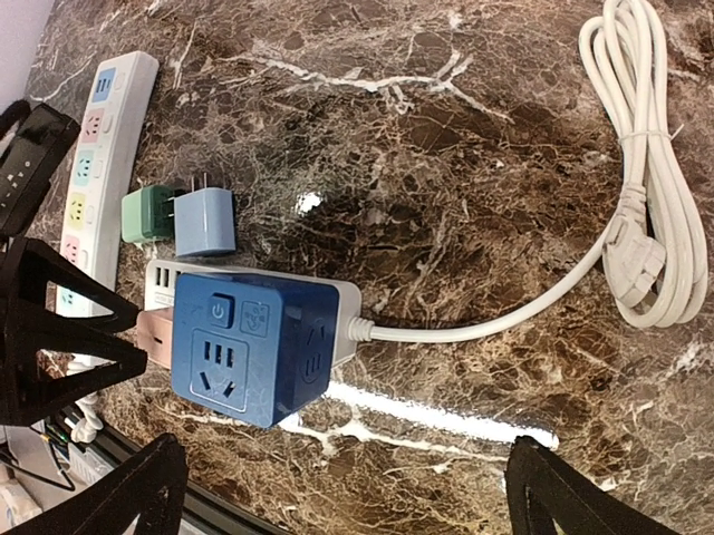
In the camera image, the coil at [648, 167] is present on which side of the blue cube at [250, 347]: right or left?
Answer:
right
In a swap of the coil at [648, 167] and the blue cube at [250, 347], is the coil at [648, 167]'s trip across the image toward the right or left?
Answer:
left
Which sideways error, left or right from the camera's view, does the gripper have when the pink plug at [156, 334] is the reference?
Answer:
right
Compared with the spot now at the image centre, does the pink plug at [156, 334] slip out of the picture earlier or later when the camera turns right?
Answer:
earlier
